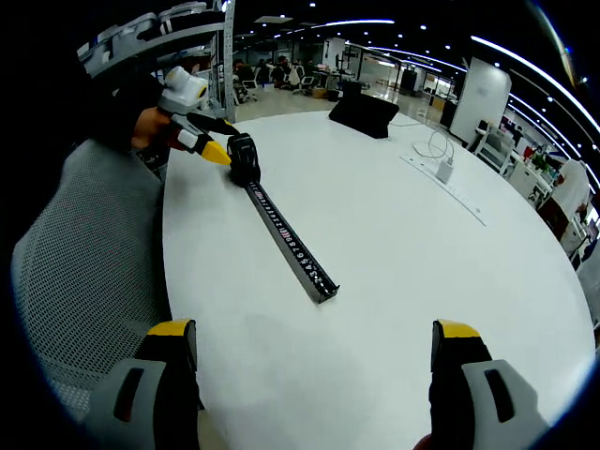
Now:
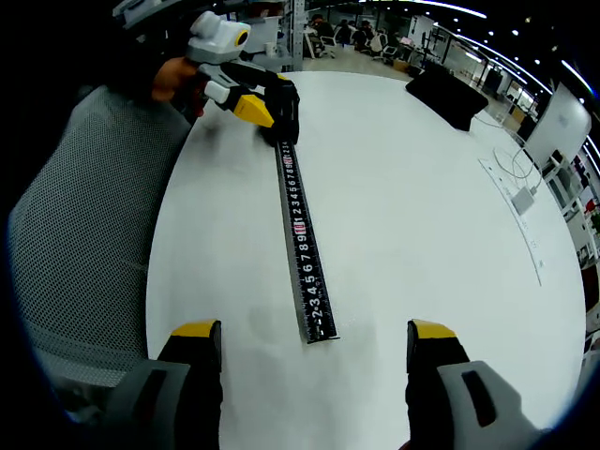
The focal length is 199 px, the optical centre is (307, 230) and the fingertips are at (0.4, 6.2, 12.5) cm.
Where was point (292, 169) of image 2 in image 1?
[264, 199]
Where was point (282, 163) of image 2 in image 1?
[256, 196]
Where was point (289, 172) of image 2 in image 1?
[263, 201]
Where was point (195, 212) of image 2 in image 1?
[196, 246]
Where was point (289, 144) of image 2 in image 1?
[255, 183]
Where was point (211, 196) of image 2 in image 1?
[205, 231]
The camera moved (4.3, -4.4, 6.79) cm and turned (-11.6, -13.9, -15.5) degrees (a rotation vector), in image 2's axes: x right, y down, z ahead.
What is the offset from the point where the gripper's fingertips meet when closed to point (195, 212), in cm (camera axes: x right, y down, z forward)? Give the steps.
In image 1: (196, 246)
Lens distortion: significant, but it mostly cancels in the depth
With the camera's turn undone = (196, 246) rotated by (11.6, 13.9, 15.5) degrees = (256, 184)
Parallax in x = 256 - 195 = 61 px
Pixels from centre = 256 - 307 = -51 px
Depth = (focal length * move right - pixels from centre * move ahead) / parallax = (199 * 4.3 - (-51) * 6.79) / 61 = (855.7 - (-346.29)) / 61 = 1201.99 / 61 = 19.7 cm
Right of the camera ≈ -12.5 cm
Down from the camera ≈ -2.0 cm
From the fingertips = (right, down, depth) - fingertips = (-12.5, -2.0, 19.7) - (0.4, 6.2, 12.5) = (-12.9, -8.2, 7.2) cm
Would the fingertips close on that exact spot? no
